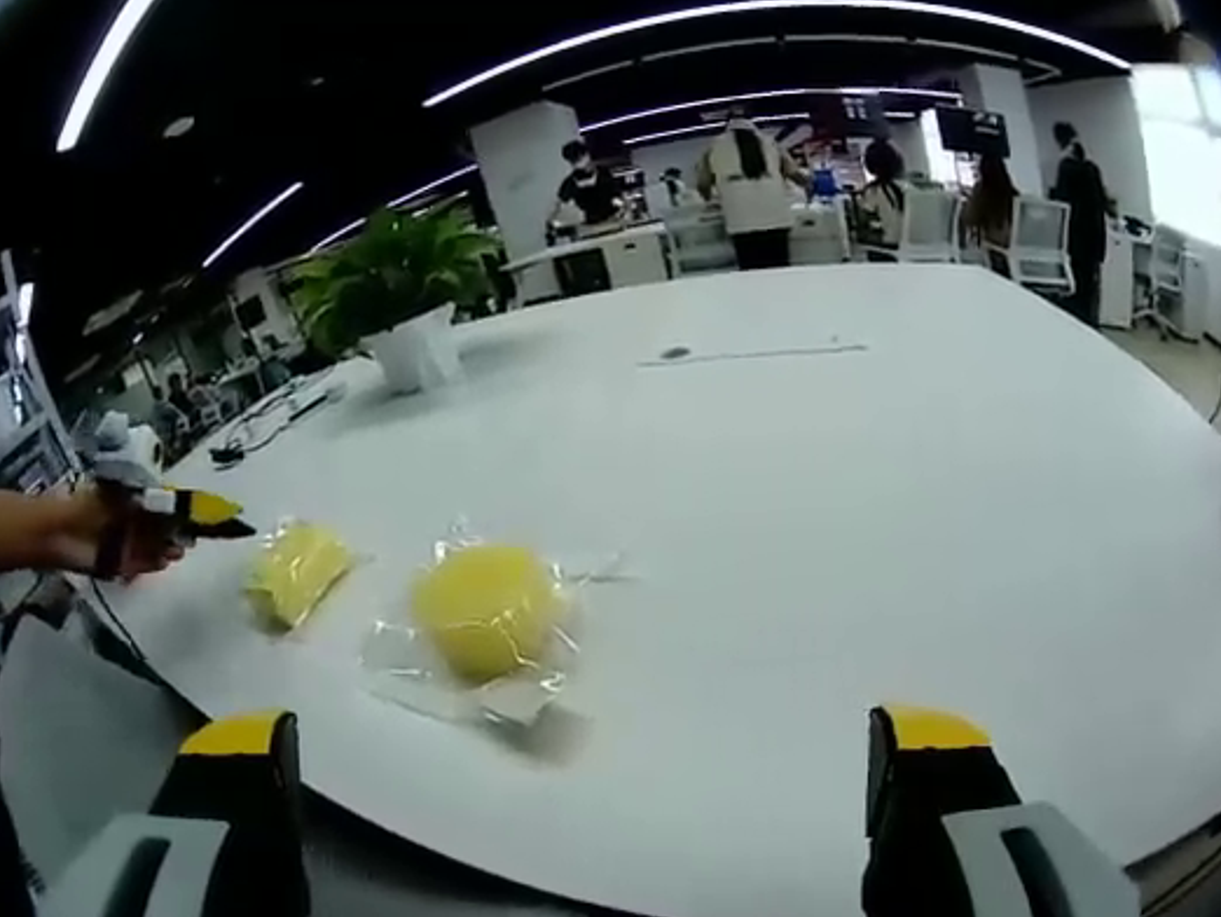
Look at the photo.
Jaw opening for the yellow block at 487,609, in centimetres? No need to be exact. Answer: 8 cm
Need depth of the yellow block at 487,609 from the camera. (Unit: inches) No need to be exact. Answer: 10 in
